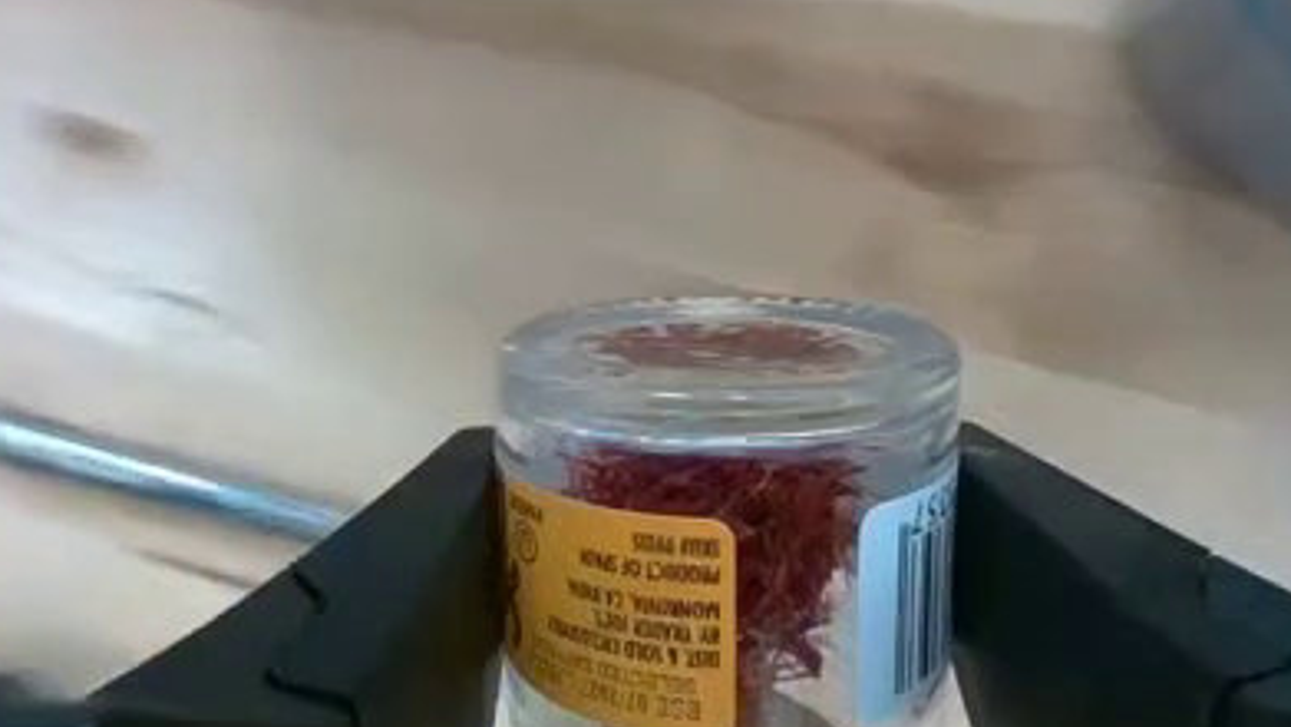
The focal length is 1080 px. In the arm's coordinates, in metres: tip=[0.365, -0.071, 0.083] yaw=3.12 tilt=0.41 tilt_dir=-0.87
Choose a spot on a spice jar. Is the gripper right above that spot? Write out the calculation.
Spice jar: at (724, 424)
Spot straight below the gripper: (739, 486)
Offset right in the picture ≈ 0.004 m
Offset up in the picture ≈ 0.011 m
Picture right, in the arm's axes = (cos(yaw), sin(yaw)) = (cos(3.12), sin(3.12)) = (-1.000, 0.022)
Picture up, in the arm's axes = (-sin(yaw), cos(yaw)) = (-0.022, -1.000)
Move = offset right × picture right + offset up × picture up = 0.004 × (-1.000, 0.022) + 0.011 × (-0.022, -1.000) = (-0.004, -0.011) m
Goal = tip + move = (0.365, -0.071) + (-0.004, -0.011) = (0.361, -0.082) m
Distance to move = √((-0.004)² + (-0.011)²) = 0.012 m
Lined up (within 0.02 m)? 0.012 < 0.02, so yes
